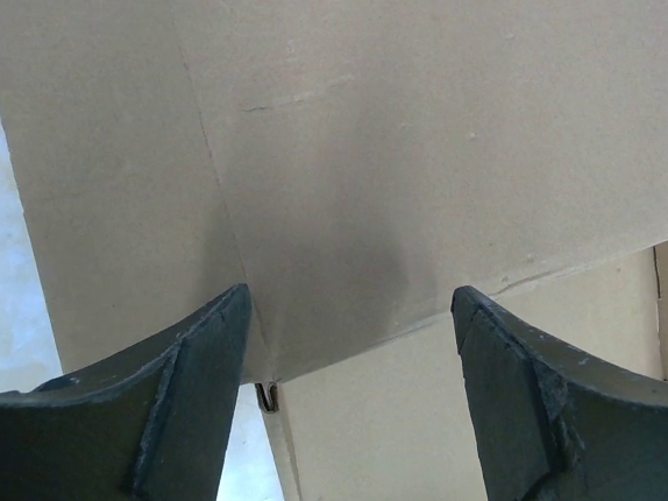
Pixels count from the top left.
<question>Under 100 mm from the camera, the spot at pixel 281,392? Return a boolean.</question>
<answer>False</answer>
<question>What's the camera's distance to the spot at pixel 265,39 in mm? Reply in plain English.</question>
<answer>In this image, the depth of the spot at pixel 265,39 is roughly 167 mm.</answer>
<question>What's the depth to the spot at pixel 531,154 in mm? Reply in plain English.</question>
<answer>The spot at pixel 531,154 is at a depth of 187 mm.</answer>
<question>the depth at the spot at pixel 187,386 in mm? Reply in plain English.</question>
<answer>In this image, the depth of the spot at pixel 187,386 is roughly 97 mm.</answer>
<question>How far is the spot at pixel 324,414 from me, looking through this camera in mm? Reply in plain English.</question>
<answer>The range from the camera to the spot at pixel 324,414 is 228 mm.</answer>
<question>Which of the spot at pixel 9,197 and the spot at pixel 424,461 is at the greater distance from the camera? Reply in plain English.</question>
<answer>When the spot at pixel 9,197 and the spot at pixel 424,461 are compared by camera distance, the farther is the spot at pixel 424,461.</answer>
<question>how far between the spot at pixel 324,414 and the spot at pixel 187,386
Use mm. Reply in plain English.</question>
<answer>Going straight from the spot at pixel 324,414 to the spot at pixel 187,386 covers 143 mm.</answer>
